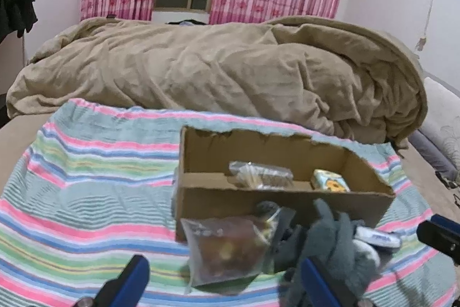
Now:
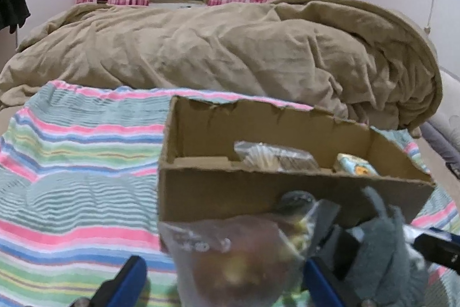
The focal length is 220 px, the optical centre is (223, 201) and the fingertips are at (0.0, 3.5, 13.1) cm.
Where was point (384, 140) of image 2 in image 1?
[356, 158]
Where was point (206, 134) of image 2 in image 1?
[207, 155]
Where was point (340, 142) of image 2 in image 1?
[317, 159]
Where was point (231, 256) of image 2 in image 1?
[224, 241]
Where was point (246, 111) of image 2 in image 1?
[239, 138]
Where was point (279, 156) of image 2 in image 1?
[262, 175]
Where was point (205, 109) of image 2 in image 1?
[207, 136]
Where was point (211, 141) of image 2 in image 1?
[211, 161]
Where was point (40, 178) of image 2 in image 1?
[68, 185]
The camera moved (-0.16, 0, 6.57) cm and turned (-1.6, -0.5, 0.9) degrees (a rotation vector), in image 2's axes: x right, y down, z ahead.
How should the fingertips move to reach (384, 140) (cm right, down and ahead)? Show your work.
Same point in image 1: (356, 158)
Lens distortion: too large to triangulate
Depth by eye ≈ 21.6 cm
Right of the camera ≈ 20.5 cm
Down from the camera ≈ -7.7 cm
From the fingertips = (right, down, depth) - fingertips = (20.5, -7.7, 21.6) - (0.0, 3.5, 13.1) = (20.5, -11.2, 8.5) cm
Would the fingertips close on that exact spot? no
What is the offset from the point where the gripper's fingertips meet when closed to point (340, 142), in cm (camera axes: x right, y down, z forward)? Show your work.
Same point in image 1: (317, 159)
Lens distortion: too large to triangulate
Depth by eye ≈ 23.1 cm
Right of the camera ≈ 14.1 cm
Down from the camera ≈ -7.2 cm
From the fingertips = (right, down, depth) - fingertips = (14.1, -7.2, 23.1) - (0.0, 3.5, 13.1) = (14.1, -10.7, 10.0) cm
Would the fingertips close on that exact spot? no
